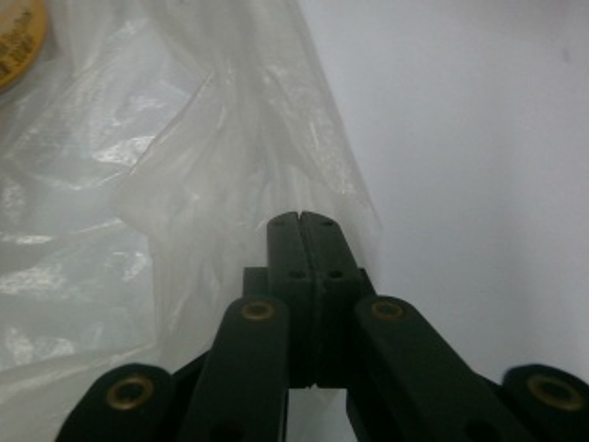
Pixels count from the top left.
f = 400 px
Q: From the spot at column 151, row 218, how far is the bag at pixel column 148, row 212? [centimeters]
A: approximately 0.2cm
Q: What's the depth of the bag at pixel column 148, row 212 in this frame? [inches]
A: approximately 4.4in
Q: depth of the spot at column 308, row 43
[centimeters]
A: approximately 13.8cm
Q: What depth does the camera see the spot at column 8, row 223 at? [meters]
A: approximately 0.101m
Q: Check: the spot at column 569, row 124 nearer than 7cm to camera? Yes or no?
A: no
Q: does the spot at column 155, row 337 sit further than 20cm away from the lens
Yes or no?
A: no
